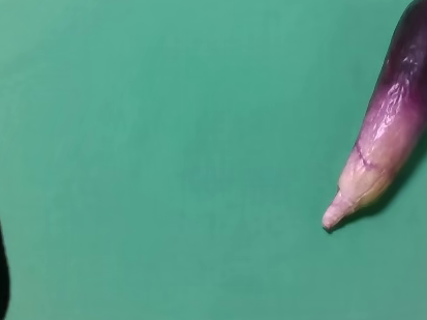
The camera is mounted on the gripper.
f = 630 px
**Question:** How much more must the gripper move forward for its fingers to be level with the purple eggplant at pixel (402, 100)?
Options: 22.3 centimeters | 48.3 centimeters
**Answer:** 22.3 centimeters

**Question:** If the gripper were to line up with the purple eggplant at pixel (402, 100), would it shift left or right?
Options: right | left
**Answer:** right

